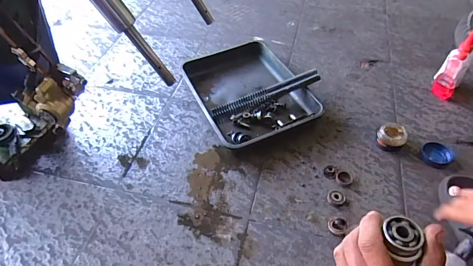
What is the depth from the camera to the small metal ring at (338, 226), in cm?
60.5
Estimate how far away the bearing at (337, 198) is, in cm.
64.7
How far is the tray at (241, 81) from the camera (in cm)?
84.0
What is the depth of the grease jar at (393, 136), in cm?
73.7
